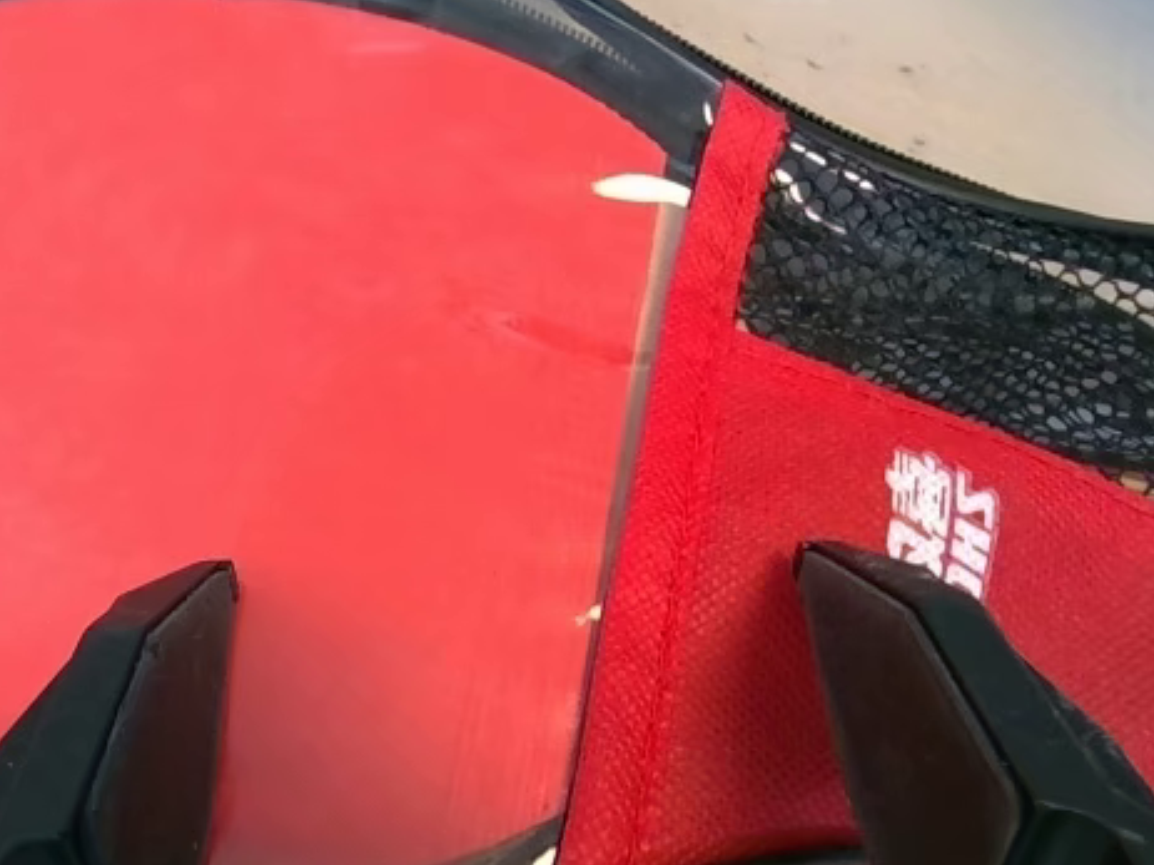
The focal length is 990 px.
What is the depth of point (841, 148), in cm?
16.4
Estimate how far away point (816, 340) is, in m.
0.148
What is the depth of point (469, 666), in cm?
12.2
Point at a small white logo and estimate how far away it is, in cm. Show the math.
Location: (948, 519)
Endpoints: (891, 494), (992, 543)
Apparent span = sqrt((992 - 891)^2 + (543 - 494)^2) = 112 px
True span ≈ 1.4 cm
Depth = focal length * true span / apparent span = 990 * 1.4 / 112 = 12.4 cm
